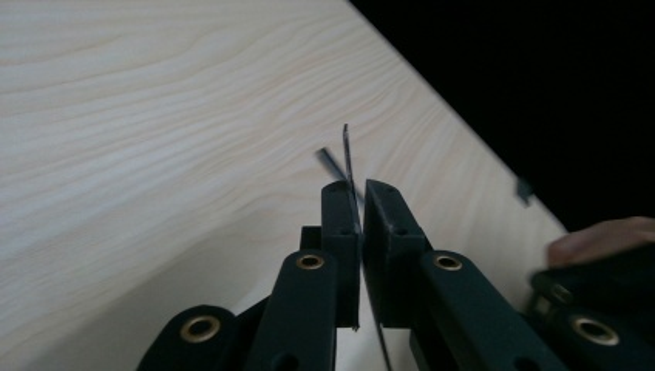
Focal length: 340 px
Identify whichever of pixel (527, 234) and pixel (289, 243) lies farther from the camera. pixel (527, 234)
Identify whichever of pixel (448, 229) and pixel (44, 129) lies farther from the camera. pixel (448, 229)
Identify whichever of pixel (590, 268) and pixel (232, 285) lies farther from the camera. pixel (232, 285)
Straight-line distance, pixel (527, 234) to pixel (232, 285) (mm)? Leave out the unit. 305
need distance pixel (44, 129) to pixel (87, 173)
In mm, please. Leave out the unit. 25
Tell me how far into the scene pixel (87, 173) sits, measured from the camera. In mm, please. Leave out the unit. 132
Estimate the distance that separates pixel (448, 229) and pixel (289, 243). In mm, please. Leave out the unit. 143
